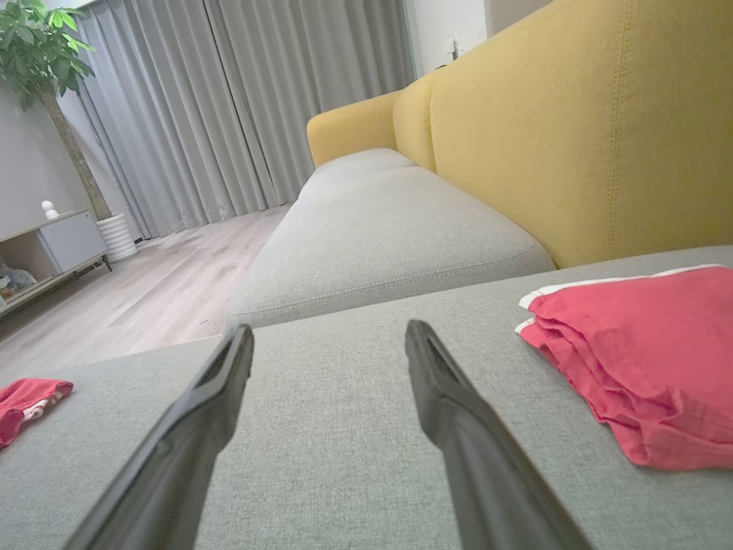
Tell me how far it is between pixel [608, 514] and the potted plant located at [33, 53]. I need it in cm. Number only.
371.7
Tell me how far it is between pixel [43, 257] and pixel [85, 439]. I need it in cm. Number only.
264.0
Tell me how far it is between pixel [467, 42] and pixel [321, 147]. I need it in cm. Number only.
119.5
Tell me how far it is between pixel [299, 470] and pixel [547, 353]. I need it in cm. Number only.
18.5
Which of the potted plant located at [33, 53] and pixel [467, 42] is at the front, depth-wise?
pixel [467, 42]
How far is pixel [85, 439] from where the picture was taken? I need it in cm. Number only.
29.0
